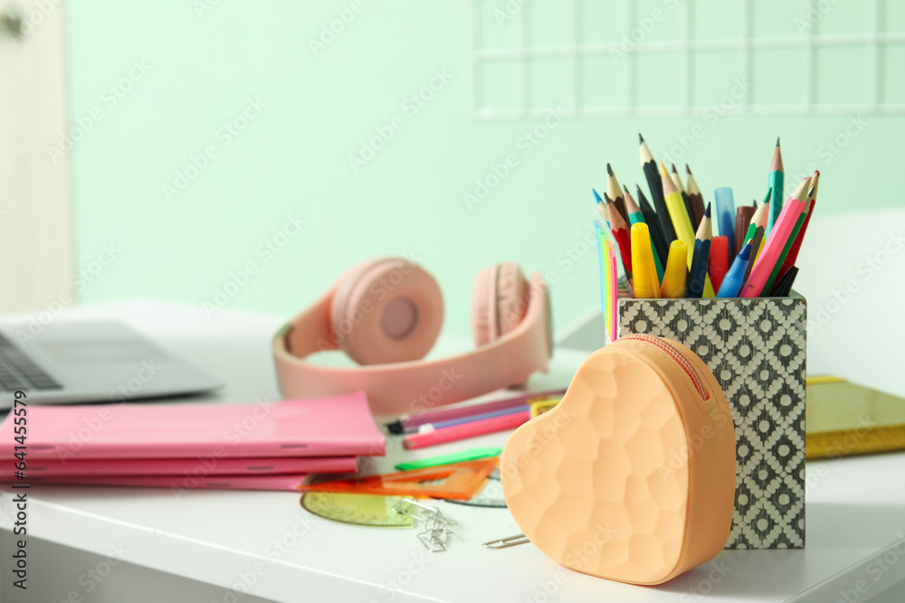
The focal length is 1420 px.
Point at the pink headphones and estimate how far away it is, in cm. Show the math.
Pixel: (409, 331)
Endpoints: (273, 350), (547, 325)
Size in the image = √((547 - 273)² + (350 - 325)²) = 275 px
Actual size ≈ 16.6 cm
Depth = focal length · actual size / size in the image = 1420 · 16.6 / 275 = 85.7 cm
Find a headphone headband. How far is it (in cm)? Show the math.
Pixel: (419, 372)
Endpoints: (278, 370), (549, 353)
Size in the image = √((549 - 278)² + (370 - 353)²) = 272 px
Actual size ≈ 15.9 cm
Depth = focal length · actual size / size in the image = 1420 · 15.9 / 272 = 83.0 cm
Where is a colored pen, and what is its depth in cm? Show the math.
Pixel: (470, 409)
Endpoints: (386, 426), (564, 390)
Size in the image = √((564 - 386)² + (426 - 390)²) = 182 px
Actual size ≈ 10.2 cm
Depth = focal length · actual size / size in the image = 1420 · 10.2 / 182 = 79.6 cm
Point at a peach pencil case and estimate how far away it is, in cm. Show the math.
Pixel: (627, 465)
Endpoints: (569, 566), (692, 353)
Size in the image = √((692 - 569)² + (566 - 353)²) = 246 px
Actual size ≈ 10.3 cm
Depth = focal length · actual size / size in the image = 1420 · 10.3 / 246 = 59.5 cm
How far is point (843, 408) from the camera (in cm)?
74.7
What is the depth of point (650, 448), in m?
0.585
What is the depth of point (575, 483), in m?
0.604
